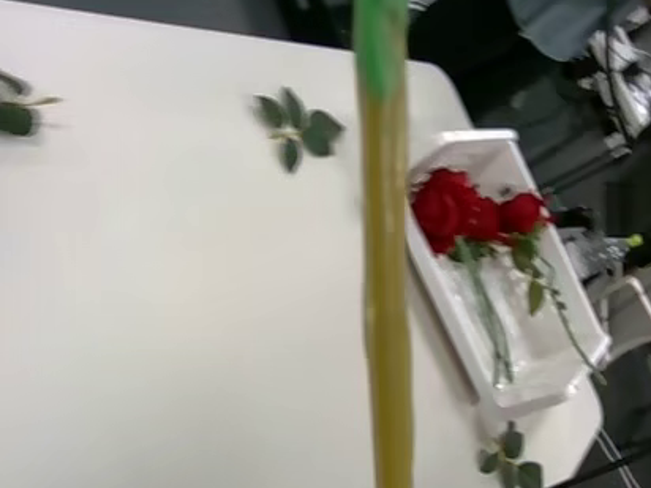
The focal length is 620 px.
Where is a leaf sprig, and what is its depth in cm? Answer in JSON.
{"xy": [288, 120], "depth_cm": 72.4}
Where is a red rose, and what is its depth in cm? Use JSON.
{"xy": [525, 212], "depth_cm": 89.7}
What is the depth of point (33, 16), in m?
0.513
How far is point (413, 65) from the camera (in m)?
1.052
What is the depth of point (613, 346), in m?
2.009
